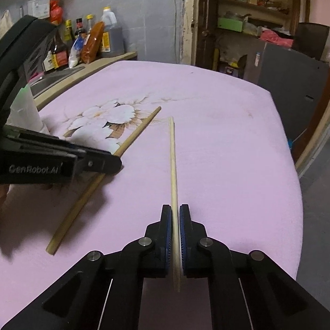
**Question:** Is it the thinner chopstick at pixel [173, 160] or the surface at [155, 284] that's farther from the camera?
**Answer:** The thinner chopstick at pixel [173, 160]

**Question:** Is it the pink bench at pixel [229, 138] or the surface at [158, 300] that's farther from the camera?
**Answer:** The pink bench at pixel [229, 138]

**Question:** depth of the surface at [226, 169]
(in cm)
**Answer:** 15.8cm

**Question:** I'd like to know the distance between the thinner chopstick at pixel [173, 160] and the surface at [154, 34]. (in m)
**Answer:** 0.657m

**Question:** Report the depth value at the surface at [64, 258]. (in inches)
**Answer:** 4.0in

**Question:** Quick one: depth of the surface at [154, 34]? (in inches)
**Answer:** 21.0in

